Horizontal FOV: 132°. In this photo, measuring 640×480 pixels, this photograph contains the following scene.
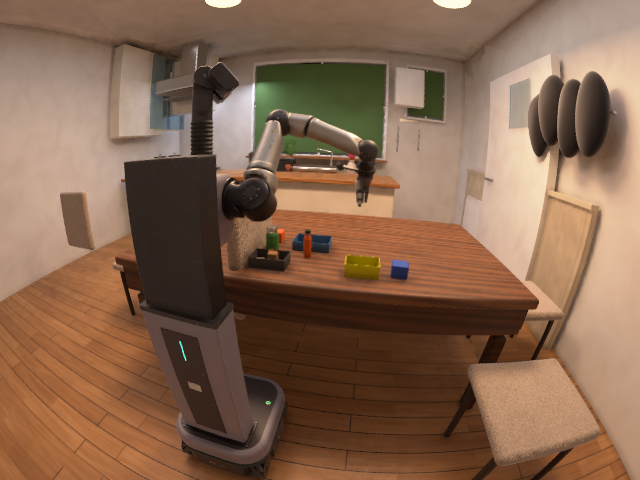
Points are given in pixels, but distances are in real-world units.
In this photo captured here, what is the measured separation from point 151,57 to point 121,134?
1393 millimetres

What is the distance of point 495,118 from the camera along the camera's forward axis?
2.52 metres

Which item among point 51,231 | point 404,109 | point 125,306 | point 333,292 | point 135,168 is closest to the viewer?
point 135,168

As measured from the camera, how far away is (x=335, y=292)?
1000mm

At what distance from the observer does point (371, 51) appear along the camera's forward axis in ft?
12.38

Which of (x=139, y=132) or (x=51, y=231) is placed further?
(x=139, y=132)

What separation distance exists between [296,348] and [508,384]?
4.207ft

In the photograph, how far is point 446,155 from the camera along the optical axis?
413.0cm

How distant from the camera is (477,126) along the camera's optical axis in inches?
131.83

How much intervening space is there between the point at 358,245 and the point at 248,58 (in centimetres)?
442.7

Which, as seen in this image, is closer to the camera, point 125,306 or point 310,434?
point 310,434

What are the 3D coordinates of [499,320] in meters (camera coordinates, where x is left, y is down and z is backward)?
(-0.736, 0.330, -0.943)

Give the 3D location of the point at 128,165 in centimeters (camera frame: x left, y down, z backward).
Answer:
(45.6, -17.7, -53.6)

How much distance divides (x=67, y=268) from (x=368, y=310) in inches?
141.85

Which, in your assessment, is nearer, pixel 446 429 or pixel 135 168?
pixel 135 168

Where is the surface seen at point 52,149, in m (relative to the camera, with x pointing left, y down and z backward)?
(3.208, -1.085, -2.099)

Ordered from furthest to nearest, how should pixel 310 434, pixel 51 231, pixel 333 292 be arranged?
pixel 51 231 > pixel 310 434 > pixel 333 292

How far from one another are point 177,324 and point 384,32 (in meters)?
4.12

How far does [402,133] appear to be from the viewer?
414.7 centimetres

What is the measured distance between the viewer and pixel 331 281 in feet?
3.46

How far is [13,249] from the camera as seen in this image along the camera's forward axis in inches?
66.90

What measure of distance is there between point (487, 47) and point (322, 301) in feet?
12.99

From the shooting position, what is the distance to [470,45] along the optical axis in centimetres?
287.3
